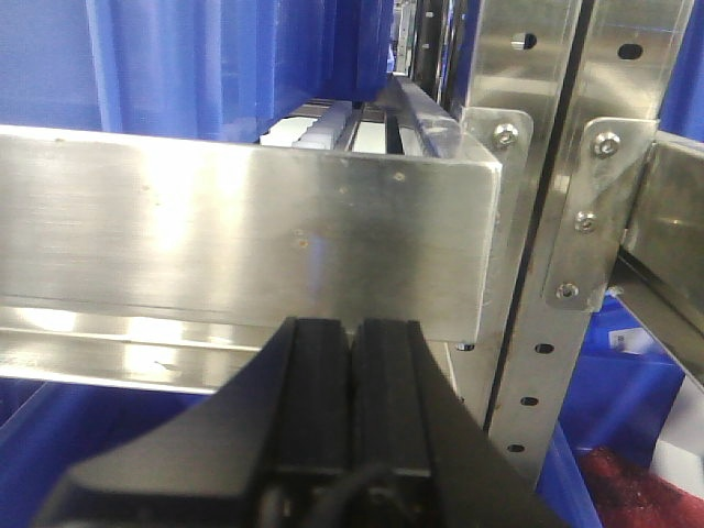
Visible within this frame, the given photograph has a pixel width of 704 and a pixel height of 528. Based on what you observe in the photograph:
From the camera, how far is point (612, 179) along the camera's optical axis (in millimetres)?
323

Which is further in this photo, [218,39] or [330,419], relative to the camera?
[218,39]

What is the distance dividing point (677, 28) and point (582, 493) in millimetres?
358

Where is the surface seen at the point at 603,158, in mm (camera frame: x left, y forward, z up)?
(-149, 308, 46)

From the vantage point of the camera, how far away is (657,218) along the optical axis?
0.305 meters

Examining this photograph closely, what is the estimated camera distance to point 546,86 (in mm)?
284

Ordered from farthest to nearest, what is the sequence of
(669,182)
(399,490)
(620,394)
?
(620,394) → (669,182) → (399,490)

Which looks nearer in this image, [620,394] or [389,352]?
[389,352]

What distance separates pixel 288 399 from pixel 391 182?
4.61 inches

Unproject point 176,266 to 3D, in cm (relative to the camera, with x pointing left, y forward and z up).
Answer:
(5.9, 19.9, -1.0)

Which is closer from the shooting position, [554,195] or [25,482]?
[554,195]

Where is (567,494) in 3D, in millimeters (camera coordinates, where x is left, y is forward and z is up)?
(-187, 448, -209)

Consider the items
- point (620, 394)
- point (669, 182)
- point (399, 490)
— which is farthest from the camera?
point (620, 394)

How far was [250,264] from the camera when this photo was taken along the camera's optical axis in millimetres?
198

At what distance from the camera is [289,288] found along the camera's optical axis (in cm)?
20.1

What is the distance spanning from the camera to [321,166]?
0.614ft

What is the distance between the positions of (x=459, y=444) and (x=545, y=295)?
0.310m

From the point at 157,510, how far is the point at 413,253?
152mm

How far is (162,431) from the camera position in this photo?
0.069 meters

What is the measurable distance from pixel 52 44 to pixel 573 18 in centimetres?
23.7

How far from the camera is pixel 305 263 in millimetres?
199

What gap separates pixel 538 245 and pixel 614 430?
66.8 cm

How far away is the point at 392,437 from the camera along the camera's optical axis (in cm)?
7.4
